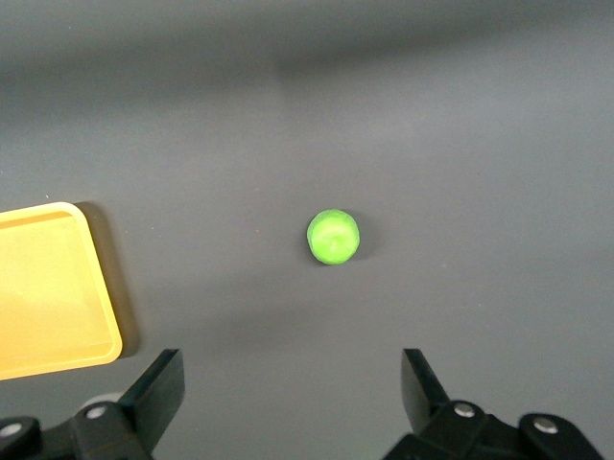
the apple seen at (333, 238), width roughly 0.073 meters
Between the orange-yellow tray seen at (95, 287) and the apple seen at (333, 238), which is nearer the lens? the apple
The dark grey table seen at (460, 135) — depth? roughly 0.541 meters
